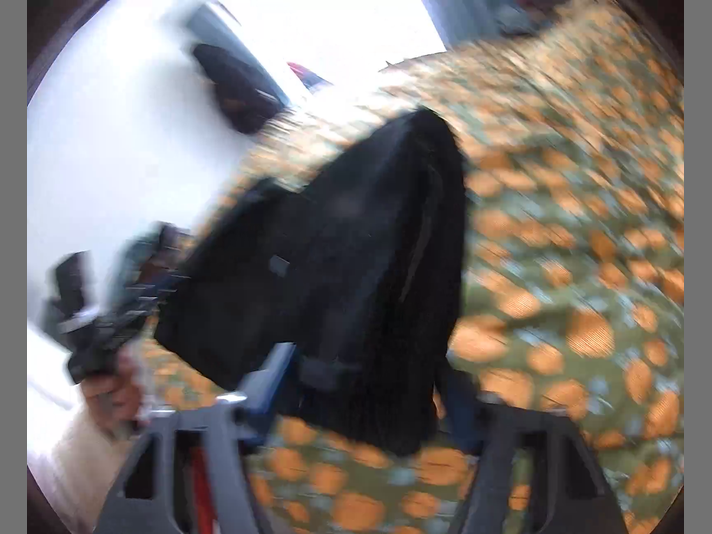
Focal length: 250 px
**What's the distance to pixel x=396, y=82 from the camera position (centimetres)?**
approx. 74.6 cm

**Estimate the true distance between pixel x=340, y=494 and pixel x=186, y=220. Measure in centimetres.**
approx. 233.2 cm

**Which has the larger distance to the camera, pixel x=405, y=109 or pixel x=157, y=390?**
pixel x=405, y=109

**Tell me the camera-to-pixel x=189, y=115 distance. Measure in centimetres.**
approx. 159.4 cm

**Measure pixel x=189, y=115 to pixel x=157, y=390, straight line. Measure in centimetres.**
approx. 245.5 cm

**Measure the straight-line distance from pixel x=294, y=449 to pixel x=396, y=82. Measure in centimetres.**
approx. 110.9 cm

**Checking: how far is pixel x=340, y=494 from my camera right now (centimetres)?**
approx. 17.9 cm

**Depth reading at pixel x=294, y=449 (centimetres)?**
approx. 22.7 cm

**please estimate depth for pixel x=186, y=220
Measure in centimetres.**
approx. 180.5 cm

